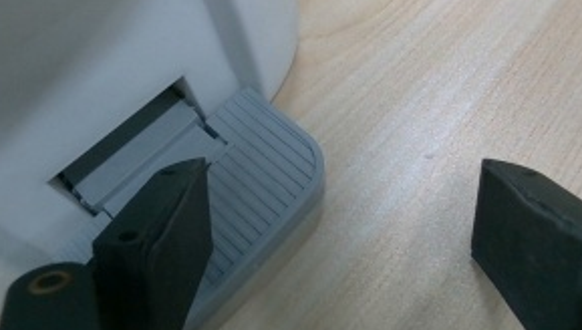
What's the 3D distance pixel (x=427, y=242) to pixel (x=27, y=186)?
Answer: about 99 mm
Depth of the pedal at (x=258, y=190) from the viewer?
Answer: about 119 mm
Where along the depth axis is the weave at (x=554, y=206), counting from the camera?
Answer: I can't tell, because I don't see any weave.
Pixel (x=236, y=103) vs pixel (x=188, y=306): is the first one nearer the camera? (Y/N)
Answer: N
